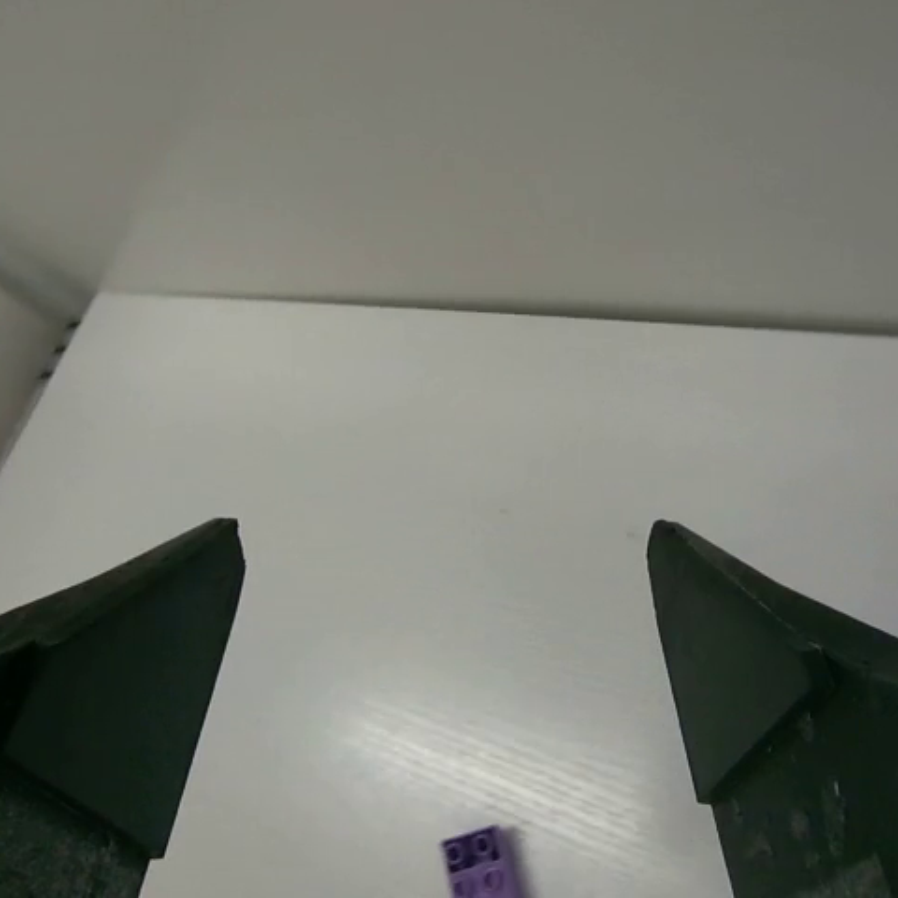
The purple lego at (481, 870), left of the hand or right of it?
Right.
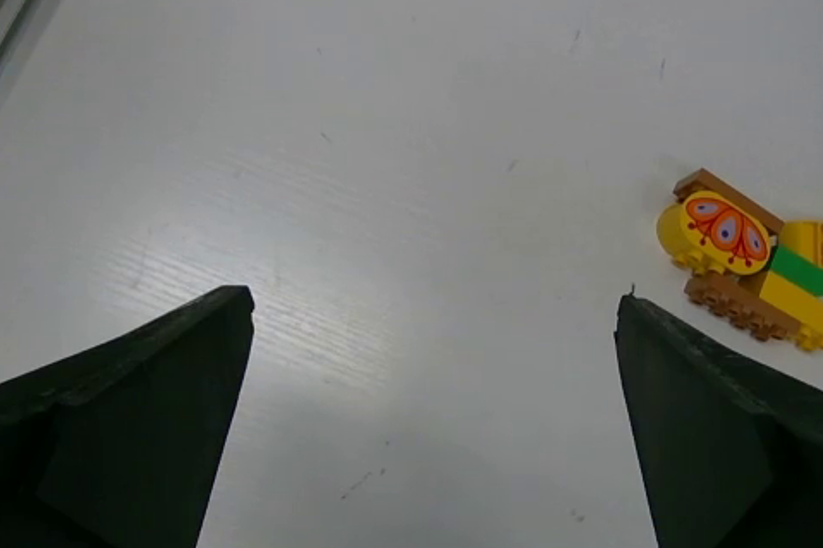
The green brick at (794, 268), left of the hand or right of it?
Right.
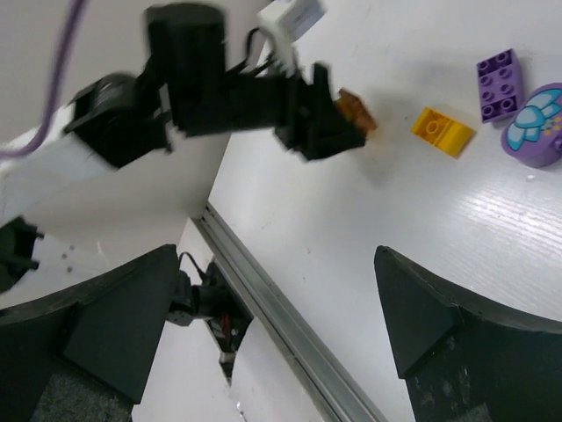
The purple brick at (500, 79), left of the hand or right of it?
Right.
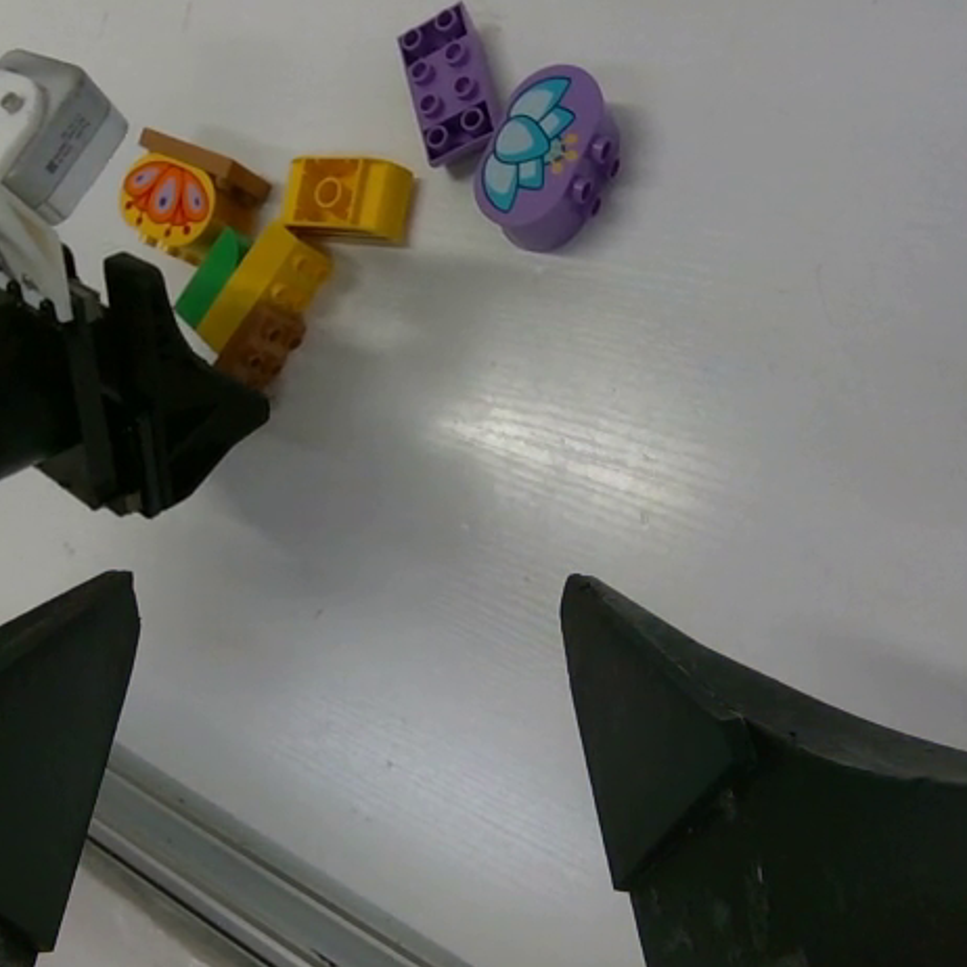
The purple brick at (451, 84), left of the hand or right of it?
Right.
